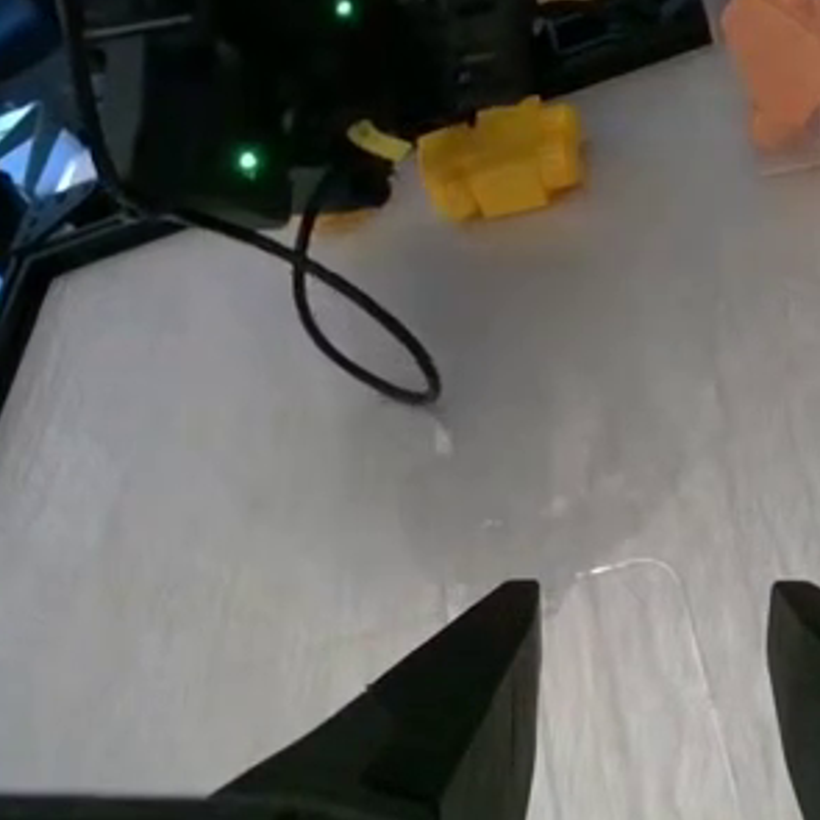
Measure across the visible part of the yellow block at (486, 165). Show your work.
True span ≈ 8.9 cm
Edge pixels: (423, 182), (579, 141)
Span in the image = sqrt((579 - 423)^2 + (182 - 141)^2) = 161 px
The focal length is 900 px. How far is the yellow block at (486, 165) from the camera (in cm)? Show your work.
Distance = focal length * true span / span in the image = 900 * 8.9 / 161 = 49.8 cm
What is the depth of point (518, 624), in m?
0.091
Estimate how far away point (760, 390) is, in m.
0.381
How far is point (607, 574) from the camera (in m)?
0.353
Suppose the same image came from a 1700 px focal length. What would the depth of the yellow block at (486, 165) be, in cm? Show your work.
Distance = focal length * true span / span in the image = 1700 * 8.9 / 161 = 94.0 cm
